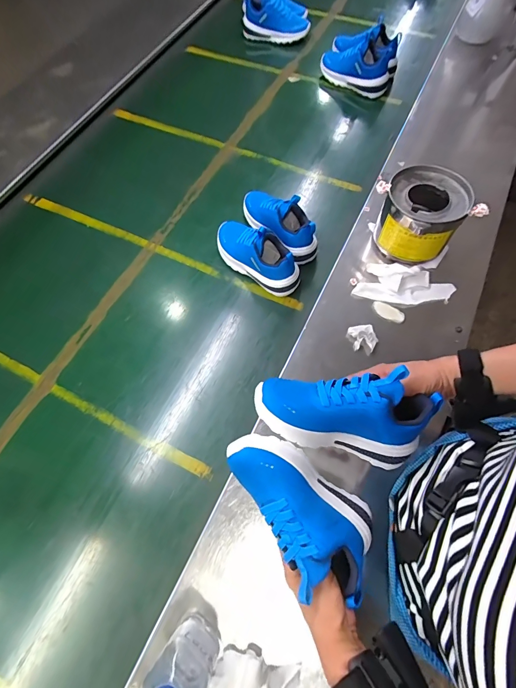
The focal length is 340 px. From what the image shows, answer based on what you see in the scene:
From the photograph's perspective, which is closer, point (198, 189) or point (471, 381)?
point (471, 381)

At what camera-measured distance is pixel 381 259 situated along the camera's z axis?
2.186 feet

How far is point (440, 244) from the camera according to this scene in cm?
60.2

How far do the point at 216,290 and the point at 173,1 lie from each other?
1367 millimetres

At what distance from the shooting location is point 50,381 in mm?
604

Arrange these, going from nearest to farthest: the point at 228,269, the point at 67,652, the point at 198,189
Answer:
the point at 67,652 → the point at 228,269 → the point at 198,189

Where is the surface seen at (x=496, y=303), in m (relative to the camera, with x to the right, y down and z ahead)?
(0.997, -0.171, 1.419)

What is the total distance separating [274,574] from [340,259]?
54.2cm

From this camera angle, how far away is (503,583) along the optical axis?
226mm

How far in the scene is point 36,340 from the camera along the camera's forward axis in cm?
64.0

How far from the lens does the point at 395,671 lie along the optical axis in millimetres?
323

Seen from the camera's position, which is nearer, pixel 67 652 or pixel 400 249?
pixel 67 652

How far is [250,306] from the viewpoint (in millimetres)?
661

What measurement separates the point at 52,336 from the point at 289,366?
0.450 metres

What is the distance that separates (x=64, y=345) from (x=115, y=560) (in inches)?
14.87

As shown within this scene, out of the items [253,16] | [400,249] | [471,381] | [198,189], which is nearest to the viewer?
[471,381]

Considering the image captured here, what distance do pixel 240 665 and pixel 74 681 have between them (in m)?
0.220

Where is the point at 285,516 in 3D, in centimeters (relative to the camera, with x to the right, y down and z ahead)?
(2.9, 18.0, 35.5)

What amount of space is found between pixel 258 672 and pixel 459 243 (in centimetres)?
78.8

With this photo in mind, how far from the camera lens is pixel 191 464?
0.547 meters

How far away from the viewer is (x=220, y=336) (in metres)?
0.640

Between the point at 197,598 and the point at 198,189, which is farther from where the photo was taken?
the point at 198,189

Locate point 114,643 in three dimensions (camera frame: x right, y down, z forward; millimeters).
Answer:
(-190, 395, 448)
